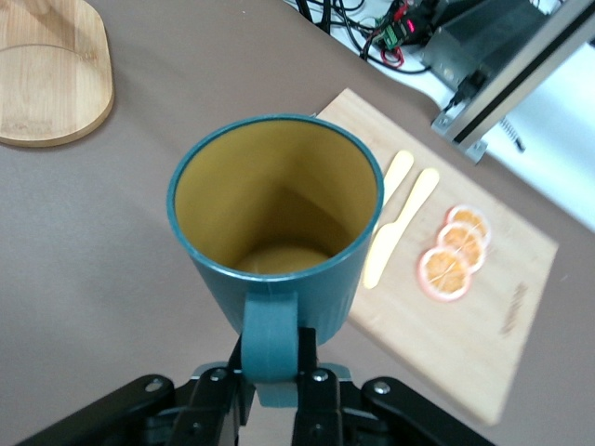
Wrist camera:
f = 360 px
From the camera's point of view, is the handle near (271, 336) more than 30 centimeters away?
Answer:
No
In this photo, does the surface at (381, 356) lie less than 44 centimeters from the point the shot was taken from?
Answer:
Yes
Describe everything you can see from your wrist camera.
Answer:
A blue mug with a yellowish inside is at the gripper, above a grey-brown surface. Behind it is a light wooden board with two pale utensils and three orange-slice shapes on it, and part of another round-edged wooden piece is at the upper left. Cables, electronics and a metal frame bar show at the top right.
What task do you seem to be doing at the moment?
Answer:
I seem to be grasping a mug by its handle.
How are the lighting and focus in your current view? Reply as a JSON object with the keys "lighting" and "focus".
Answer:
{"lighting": "bright, with a washed-out area at the upper right", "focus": "slightly soft, but objects are clearly recognisable"}
Can you measure the surface at (216, 103) to the handle near (271, 336)? [centimetres] Just the number.
Answer:
36.4
